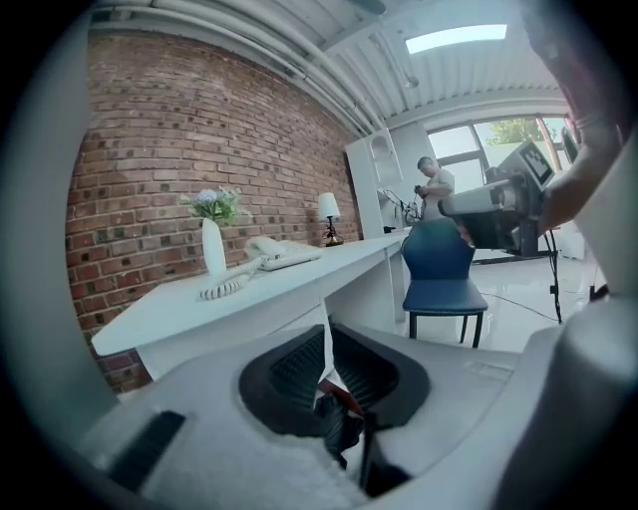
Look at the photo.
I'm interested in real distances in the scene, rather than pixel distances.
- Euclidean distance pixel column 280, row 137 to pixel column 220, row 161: 54.8 cm.
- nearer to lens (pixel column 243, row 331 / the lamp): Pixel column 243, row 331.
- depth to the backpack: Not found.
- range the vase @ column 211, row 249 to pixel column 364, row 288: 74.7 cm.
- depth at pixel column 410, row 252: 90.4 cm.
